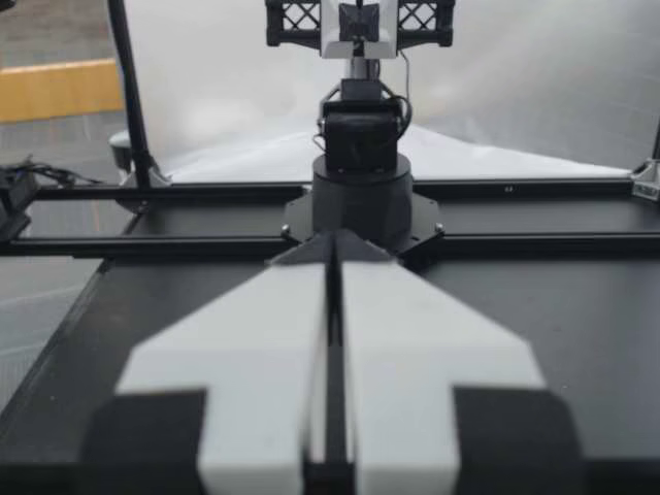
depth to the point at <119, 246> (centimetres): 80.5
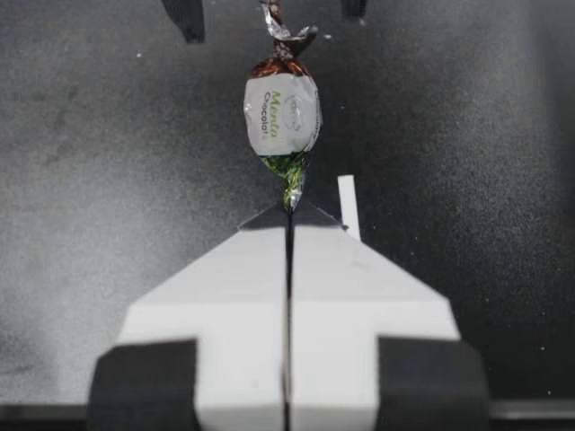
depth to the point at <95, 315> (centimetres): 33.8
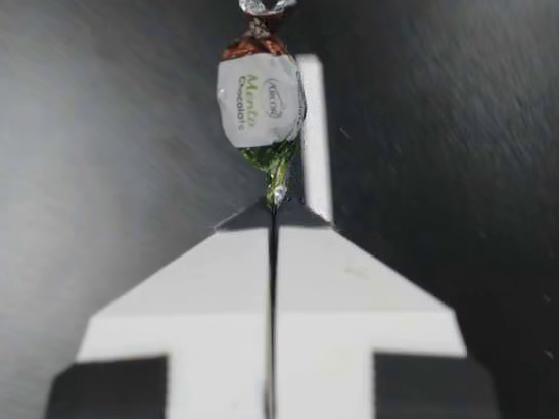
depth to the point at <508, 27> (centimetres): 29.3
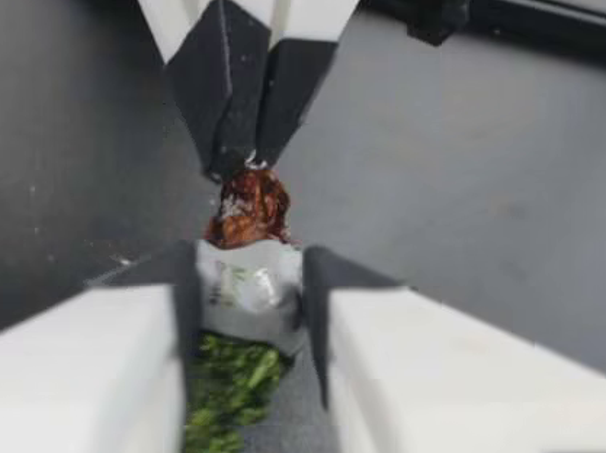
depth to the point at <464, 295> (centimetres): 44.1
